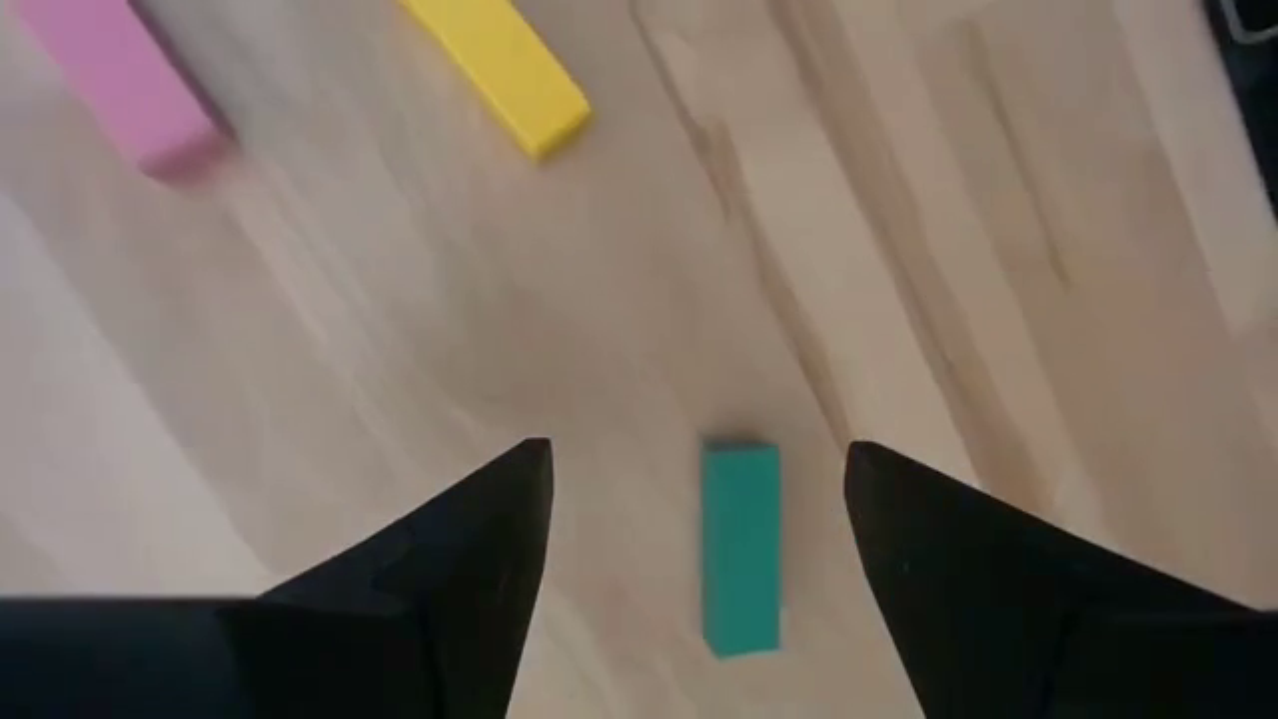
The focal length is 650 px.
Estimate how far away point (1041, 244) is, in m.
0.259
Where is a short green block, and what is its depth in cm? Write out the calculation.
Pixel: (739, 550)
Endpoints: (701, 547), (781, 547)
Span in the image = 781 - 701 = 80 px
Physical span ≈ 2.7 cm
Distance = focal length * physical span / span in the image = 650 * 2.7 / 80 = 21.9 cm
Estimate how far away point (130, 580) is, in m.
0.192
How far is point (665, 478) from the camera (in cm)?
22.8
